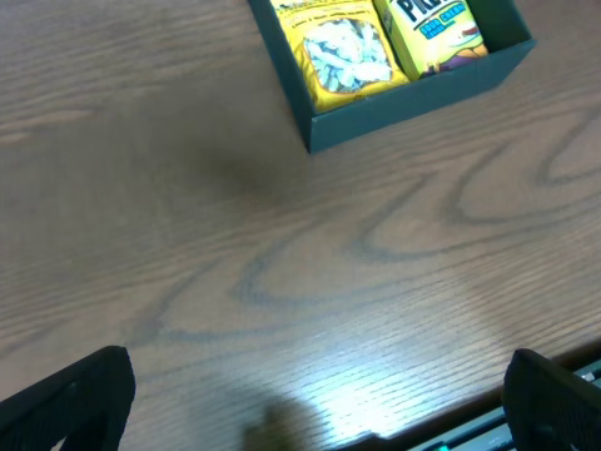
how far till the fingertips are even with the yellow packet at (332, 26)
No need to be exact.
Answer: Approx. 35 cm
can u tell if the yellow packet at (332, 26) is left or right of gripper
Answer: Right
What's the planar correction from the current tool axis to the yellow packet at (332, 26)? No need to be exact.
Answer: Right 2 cm; up 7 cm
